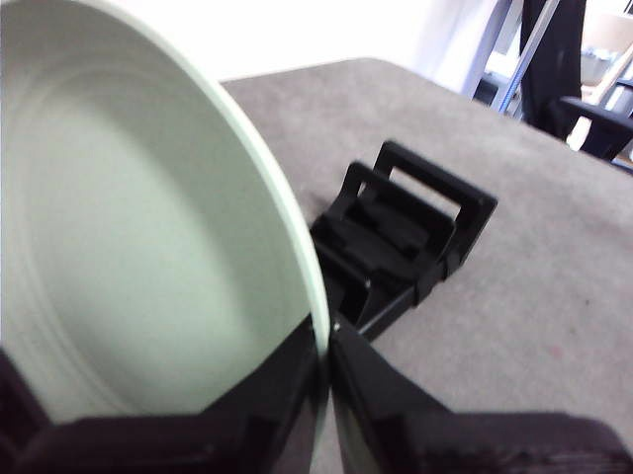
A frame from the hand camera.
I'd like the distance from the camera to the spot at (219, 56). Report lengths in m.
0.619
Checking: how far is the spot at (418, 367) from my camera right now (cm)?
33.0
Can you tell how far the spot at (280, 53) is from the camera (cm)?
70.3
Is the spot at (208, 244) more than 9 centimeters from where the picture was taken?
yep
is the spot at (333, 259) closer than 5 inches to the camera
nope
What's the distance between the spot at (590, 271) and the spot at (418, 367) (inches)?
10.2
